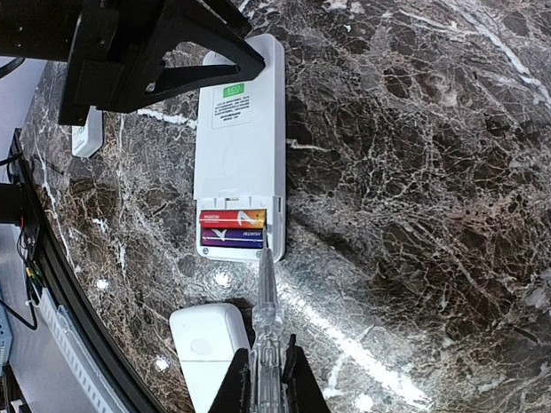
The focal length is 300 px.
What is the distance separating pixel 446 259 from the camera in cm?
13.0

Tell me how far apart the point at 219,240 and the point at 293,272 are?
45 millimetres

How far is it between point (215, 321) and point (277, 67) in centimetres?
15.2

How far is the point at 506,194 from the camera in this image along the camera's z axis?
11.7cm

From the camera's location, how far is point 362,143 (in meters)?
0.152

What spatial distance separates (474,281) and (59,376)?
0.483 m

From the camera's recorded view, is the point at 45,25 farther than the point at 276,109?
No

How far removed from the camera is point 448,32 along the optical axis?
13.0 cm

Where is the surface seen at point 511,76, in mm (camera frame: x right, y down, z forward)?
(123, -67, 115)

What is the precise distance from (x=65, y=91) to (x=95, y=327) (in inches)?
10.18

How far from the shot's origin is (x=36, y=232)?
32.0 centimetres

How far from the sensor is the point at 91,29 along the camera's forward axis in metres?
0.073

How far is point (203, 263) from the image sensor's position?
0.194 m

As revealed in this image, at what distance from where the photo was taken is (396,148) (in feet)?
0.472

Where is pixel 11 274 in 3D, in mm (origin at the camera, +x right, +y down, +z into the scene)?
(-492, 127, 409)

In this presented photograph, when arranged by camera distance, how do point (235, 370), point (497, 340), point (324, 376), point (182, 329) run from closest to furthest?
point (235, 370), point (497, 340), point (324, 376), point (182, 329)

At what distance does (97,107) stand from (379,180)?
13.9 centimetres

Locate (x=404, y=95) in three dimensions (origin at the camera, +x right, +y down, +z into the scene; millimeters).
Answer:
(68, -58, 142)

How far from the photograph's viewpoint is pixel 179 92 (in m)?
0.144

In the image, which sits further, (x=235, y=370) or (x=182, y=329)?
(x=182, y=329)

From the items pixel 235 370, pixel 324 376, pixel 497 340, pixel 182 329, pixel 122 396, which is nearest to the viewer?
pixel 235 370

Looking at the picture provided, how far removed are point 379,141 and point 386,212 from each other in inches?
1.44

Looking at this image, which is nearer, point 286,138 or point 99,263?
point 286,138
